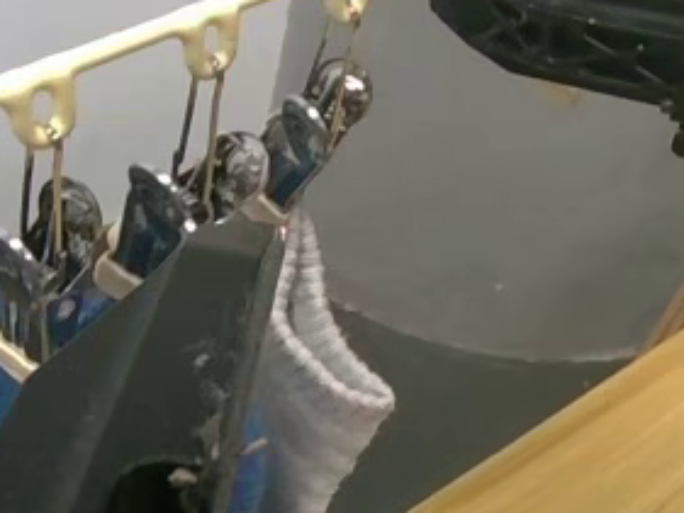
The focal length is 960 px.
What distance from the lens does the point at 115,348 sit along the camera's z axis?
74 mm

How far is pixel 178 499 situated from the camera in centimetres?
6.5

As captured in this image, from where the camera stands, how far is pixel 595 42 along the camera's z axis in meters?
0.231

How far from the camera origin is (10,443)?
0.067m

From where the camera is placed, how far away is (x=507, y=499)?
41.6 centimetres

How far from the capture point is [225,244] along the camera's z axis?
0.284ft

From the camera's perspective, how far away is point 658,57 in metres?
0.225

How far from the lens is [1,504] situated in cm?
6.2

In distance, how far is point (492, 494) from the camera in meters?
0.419
